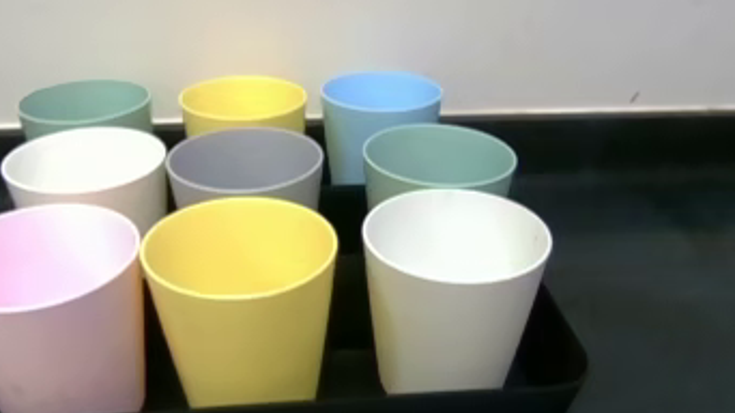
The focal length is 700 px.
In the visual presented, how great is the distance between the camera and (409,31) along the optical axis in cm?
48.9

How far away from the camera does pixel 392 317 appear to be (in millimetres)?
284

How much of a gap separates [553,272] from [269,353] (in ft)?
0.774

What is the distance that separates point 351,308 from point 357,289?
11 mm

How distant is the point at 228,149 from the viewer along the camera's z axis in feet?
1.279

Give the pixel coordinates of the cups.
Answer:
(239, 291)

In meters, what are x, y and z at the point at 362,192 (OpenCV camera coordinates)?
(-0.003, -0.007, 0.413)

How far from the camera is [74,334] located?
0.810ft

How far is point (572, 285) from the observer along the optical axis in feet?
1.406

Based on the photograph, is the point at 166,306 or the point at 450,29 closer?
the point at 166,306

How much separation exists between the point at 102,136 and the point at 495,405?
0.820ft

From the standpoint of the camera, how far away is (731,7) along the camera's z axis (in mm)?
522

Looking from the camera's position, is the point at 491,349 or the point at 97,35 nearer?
the point at 491,349

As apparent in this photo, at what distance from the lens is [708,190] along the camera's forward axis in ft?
1.844

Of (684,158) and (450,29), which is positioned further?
(684,158)

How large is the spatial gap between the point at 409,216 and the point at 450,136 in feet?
0.305

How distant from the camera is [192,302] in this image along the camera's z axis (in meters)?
0.248

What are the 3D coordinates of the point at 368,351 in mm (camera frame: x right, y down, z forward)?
(1, 75, 355)
